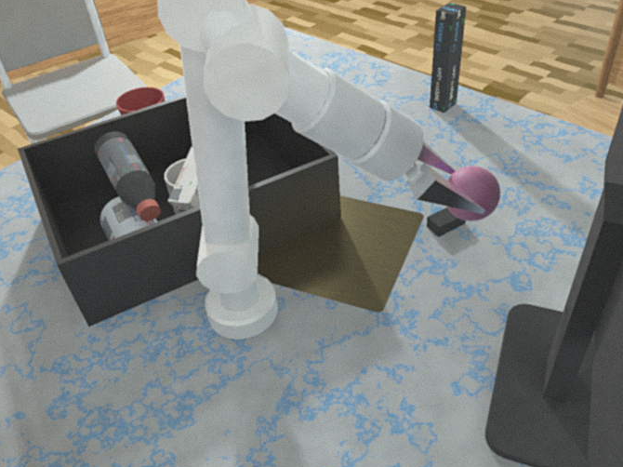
The box at (446, 56) is how far from the camera? Measure in cm. Answer in JSON.
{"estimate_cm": 106.6}

Please compute the straight-line distance between the block at (444, 222) and the box at (446, 56). Measure in cm. Answer in JSON.
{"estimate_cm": 35.4}

Guess how far the ball at (476, 191) is from the lens. Measure in cm. Answer in JSON.
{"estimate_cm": 65.8}

How much further from the camera does the bottle at (127, 174) appear to be than the point at (280, 24)? Measure in cm. Answer in JSON.
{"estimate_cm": 32.4}

I'm wondering how far the ball at (476, 191) is from the bottle at (127, 174). Measure in cm. Answer in JSON.
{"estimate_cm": 48.6}

What distance is the point at (531, 334) from the camera at? Measure in cm. Answer in JSON.
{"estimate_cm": 74.1}

Which is closer to the camera if you compare the point at (308, 253) and the point at (46, 392)? Answer in JSON.
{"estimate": "point at (46, 392)"}

